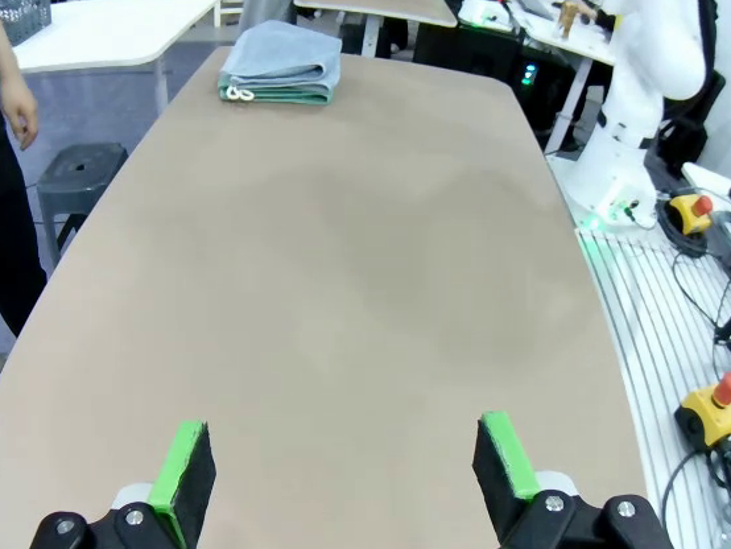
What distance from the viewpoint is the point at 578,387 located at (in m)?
0.423

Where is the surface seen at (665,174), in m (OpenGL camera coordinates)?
(1.947, 0.663, -2.642)

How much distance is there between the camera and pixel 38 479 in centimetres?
28.8

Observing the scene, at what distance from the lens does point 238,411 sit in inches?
14.33

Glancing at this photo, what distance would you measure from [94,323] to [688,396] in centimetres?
74.4

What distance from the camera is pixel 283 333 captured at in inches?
16.64

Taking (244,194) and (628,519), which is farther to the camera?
(244,194)

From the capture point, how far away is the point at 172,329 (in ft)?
1.335

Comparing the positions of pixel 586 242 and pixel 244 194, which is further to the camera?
pixel 586 242

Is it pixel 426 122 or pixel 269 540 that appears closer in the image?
pixel 269 540

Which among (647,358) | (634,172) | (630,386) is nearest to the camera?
(630,386)

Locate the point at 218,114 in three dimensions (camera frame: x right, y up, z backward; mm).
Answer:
(-220, 245, -677)

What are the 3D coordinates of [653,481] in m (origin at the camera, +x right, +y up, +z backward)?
(0.380, -0.262, -0.504)

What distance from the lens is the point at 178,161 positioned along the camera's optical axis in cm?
58.4

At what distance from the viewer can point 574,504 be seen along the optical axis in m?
0.092

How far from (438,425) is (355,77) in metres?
0.657

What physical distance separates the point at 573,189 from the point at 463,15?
48.95 inches

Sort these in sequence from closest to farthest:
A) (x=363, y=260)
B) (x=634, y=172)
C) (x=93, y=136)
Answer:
(x=363, y=260) < (x=634, y=172) < (x=93, y=136)

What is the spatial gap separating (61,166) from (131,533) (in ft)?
5.203

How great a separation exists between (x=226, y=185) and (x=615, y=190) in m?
0.689

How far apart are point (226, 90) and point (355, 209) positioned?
0.343 m

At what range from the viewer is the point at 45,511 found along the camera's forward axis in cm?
27.3

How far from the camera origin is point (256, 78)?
700 millimetres
